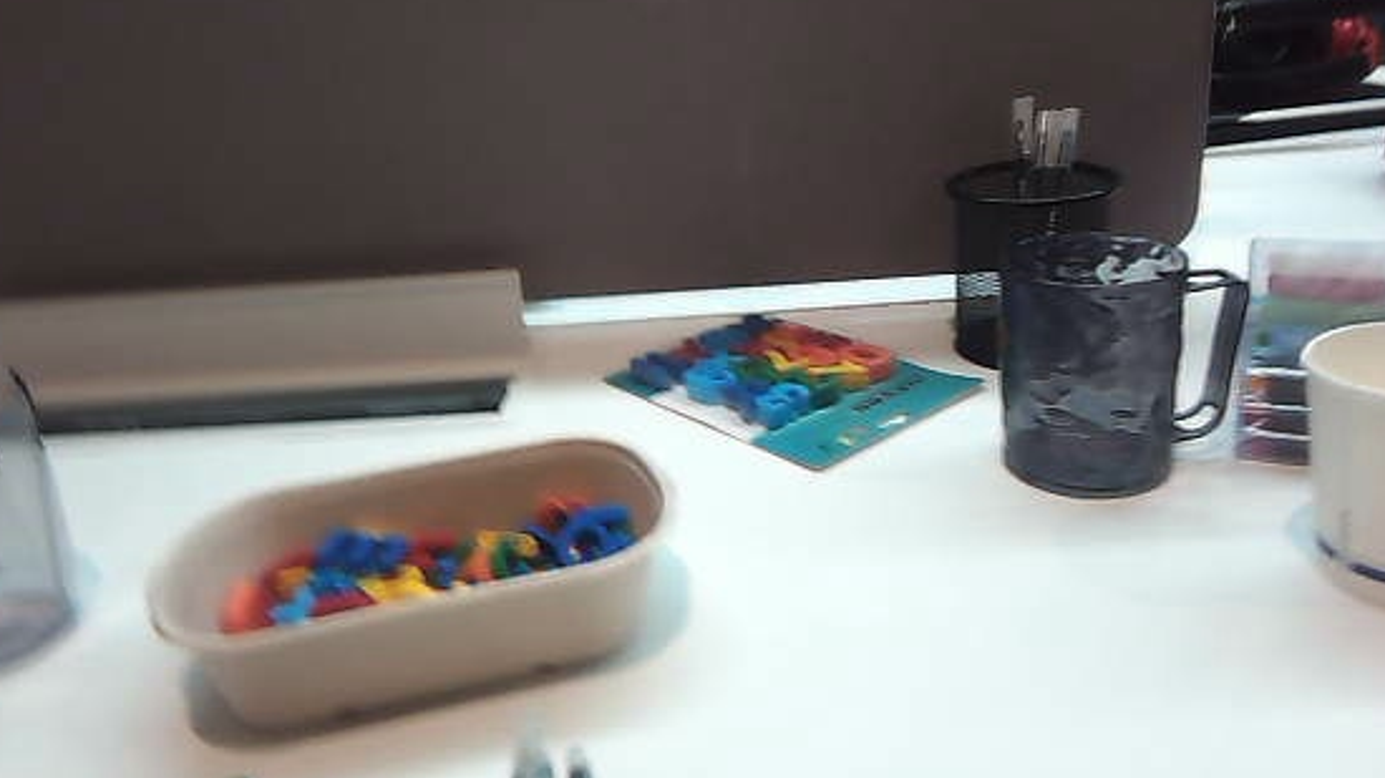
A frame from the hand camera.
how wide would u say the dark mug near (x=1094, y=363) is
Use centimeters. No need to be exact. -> 10 cm
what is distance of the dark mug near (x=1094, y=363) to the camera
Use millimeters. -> 477 mm
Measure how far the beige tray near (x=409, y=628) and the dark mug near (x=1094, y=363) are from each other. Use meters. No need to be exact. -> 0.29 m
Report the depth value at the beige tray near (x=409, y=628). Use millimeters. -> 385 mm
